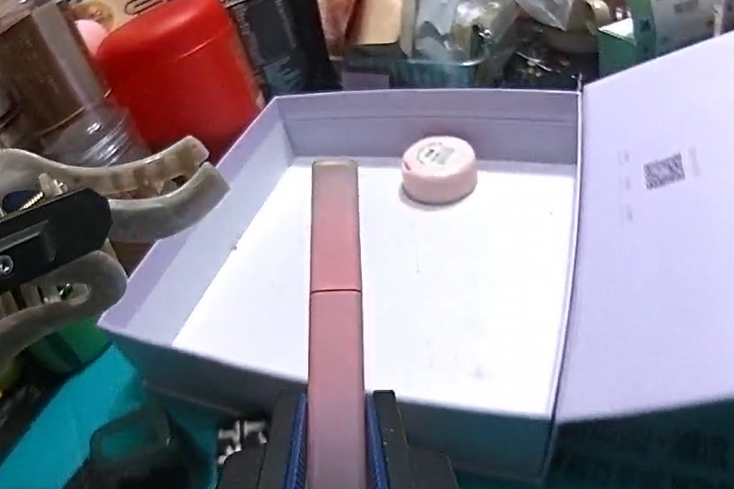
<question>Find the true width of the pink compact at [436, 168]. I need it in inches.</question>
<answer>Just about 1.9 in.</answer>
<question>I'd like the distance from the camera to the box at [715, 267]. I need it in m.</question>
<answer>0.154 m from the camera.</answer>
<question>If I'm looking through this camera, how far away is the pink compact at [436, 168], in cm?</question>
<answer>Somewhere near 33.3 cm.</answer>
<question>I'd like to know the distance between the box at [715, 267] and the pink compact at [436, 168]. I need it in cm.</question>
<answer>~20.1 cm</answer>
